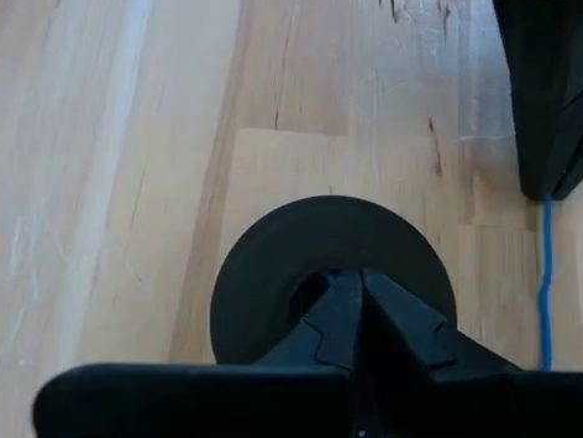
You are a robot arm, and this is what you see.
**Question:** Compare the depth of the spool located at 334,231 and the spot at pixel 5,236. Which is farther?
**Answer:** spot at pixel 5,236

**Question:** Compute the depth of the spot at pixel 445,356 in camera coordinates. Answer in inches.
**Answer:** 2.3

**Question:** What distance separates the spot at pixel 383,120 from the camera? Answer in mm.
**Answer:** 169

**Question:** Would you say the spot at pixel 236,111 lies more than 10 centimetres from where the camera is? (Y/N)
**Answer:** Y

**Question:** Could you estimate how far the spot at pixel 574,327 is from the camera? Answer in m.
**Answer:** 0.144

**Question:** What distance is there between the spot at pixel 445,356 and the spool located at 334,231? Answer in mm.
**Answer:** 65

